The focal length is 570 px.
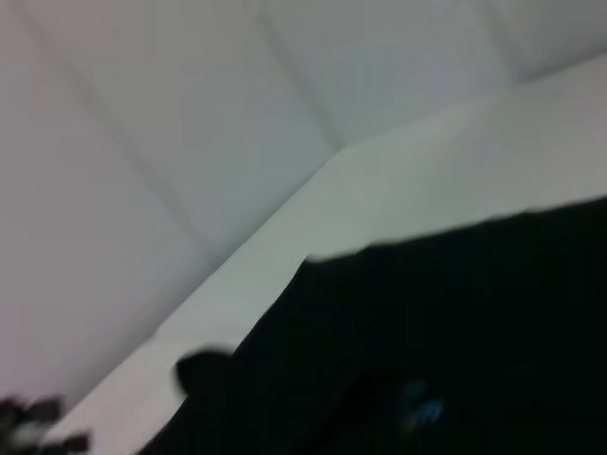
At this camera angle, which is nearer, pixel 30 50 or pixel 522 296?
pixel 522 296

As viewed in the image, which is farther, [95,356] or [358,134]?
[358,134]

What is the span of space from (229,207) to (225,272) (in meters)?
0.153

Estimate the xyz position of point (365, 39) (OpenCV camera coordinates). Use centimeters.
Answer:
(9.9, -33.3, 101.6)

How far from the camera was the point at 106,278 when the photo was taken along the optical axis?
0.883 meters

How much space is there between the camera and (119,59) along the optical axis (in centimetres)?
93.8

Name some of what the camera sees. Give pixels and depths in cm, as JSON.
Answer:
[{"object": "blue label", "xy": [421, 410], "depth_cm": 40.0}, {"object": "black shirt", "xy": [455, 313], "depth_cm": 47.9}]

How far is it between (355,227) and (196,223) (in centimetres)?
33.1

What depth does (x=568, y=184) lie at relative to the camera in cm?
56.9

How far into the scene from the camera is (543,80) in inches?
35.24

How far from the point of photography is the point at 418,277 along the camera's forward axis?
568 millimetres

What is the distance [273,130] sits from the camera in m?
1.129

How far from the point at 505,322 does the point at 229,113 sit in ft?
2.473

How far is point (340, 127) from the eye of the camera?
117.8 centimetres

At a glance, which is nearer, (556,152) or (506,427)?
(506,427)

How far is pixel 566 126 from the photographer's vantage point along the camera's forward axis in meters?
0.696

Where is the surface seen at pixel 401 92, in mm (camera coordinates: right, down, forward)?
(168, -248, 1049)

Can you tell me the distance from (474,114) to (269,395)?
24.38 inches
